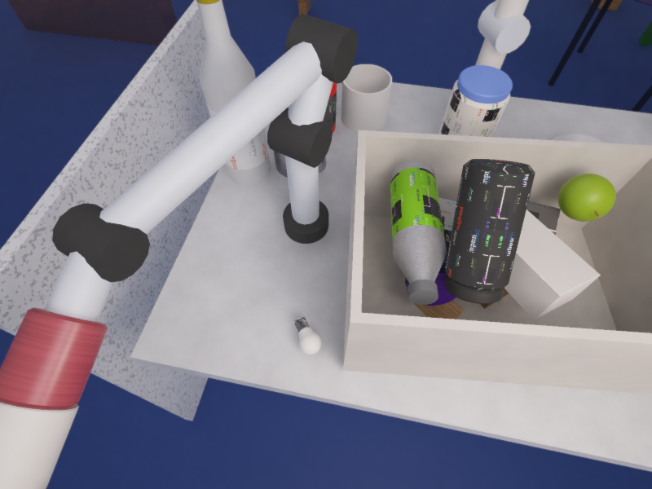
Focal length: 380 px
Tell me the distance between the camera and the spot at pixel 606,149. In centimeters, please. -> 47.3 cm
Is the bulb at 307,337 nearer to the point the photo was taken from than the spot at pixel 508,199? (Y/N) -> N
Check whether the distance from the camera to the bottle at 417,228 exceeds 79 cm. (Y/N) -> N
